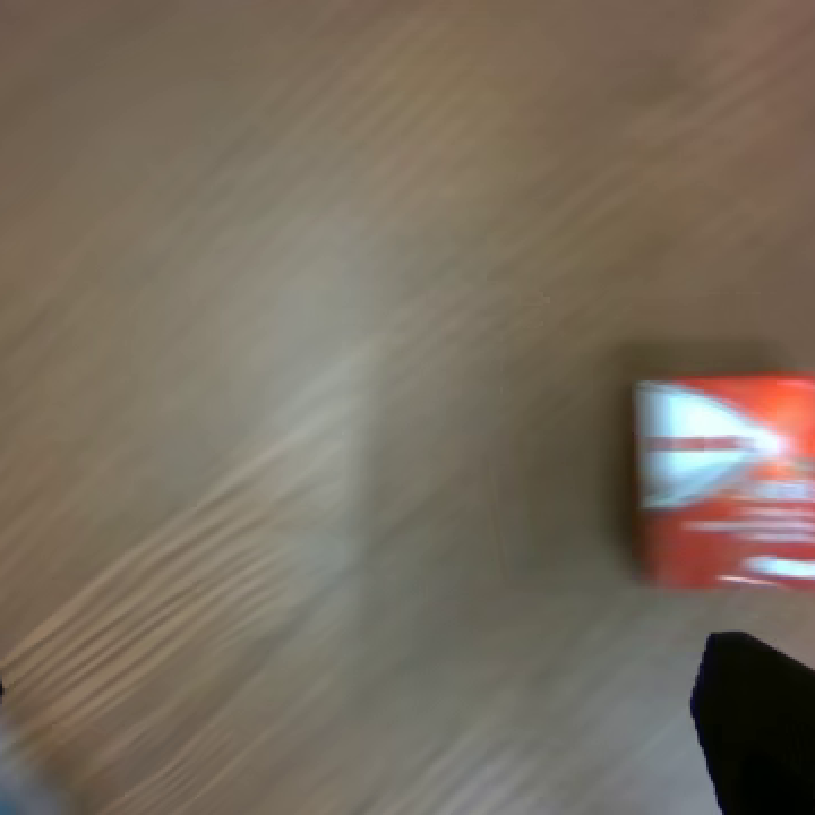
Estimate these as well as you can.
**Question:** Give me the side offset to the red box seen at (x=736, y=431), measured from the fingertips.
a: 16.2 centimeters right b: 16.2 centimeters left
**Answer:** a

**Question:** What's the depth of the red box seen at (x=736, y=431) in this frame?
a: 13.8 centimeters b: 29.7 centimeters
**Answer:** b

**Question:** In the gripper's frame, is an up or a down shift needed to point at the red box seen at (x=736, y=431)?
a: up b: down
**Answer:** b

